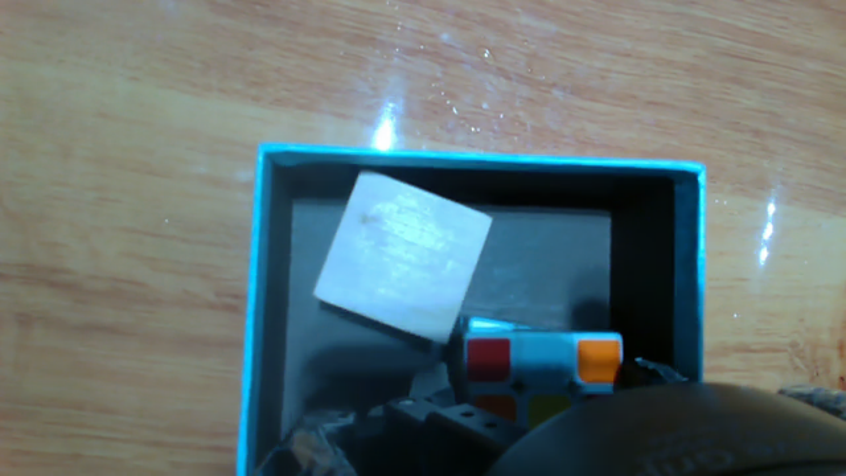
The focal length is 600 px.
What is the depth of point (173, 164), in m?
0.254
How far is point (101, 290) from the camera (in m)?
0.249
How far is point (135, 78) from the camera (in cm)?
25.3
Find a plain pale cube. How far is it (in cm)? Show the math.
Pixel: (410, 237)
Opposite edges: (337, 232), (470, 281)
Size in the image = √((470 − 337)² + (281 − 232)²) = 142 px
True size ≈ 4.8 cm
Depth = focal length × true size ÷ size in the image = 600 × 4.8 ÷ 142 = 20.3 cm
